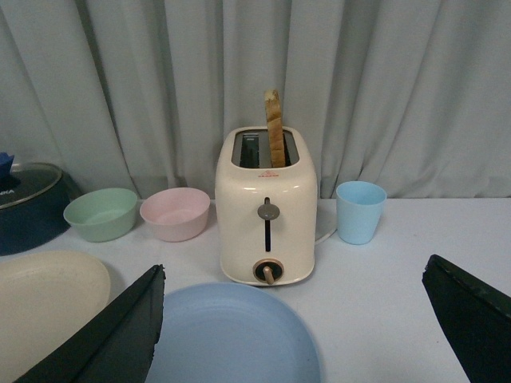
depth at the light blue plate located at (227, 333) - 14.7 in.
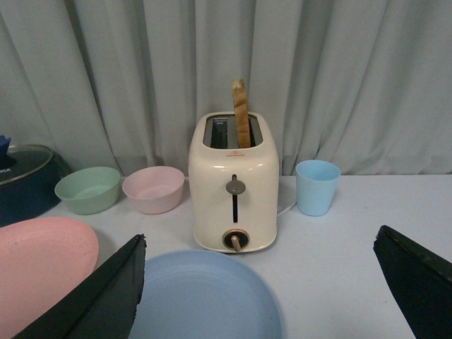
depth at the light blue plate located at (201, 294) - 14.7 in.
